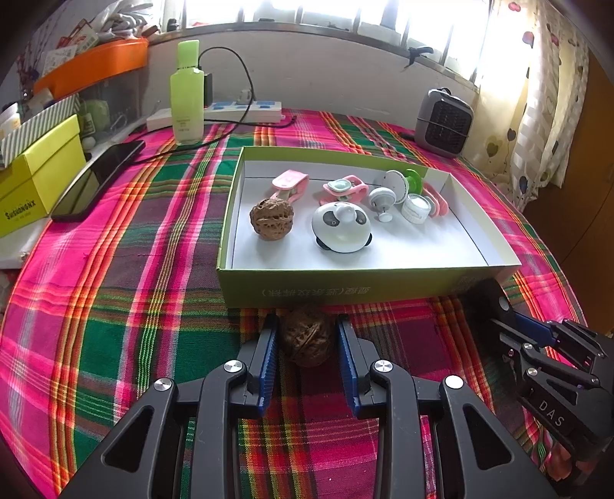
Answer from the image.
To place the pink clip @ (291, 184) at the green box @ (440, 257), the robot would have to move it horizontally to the right in the image.
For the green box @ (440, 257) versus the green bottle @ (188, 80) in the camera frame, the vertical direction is down.
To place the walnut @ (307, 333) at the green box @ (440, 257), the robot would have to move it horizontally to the right in the image.
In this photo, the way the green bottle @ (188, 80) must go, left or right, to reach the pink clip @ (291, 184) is right.
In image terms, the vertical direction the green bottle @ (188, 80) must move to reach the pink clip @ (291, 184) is down.
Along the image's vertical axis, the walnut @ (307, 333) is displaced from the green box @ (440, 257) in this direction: down.
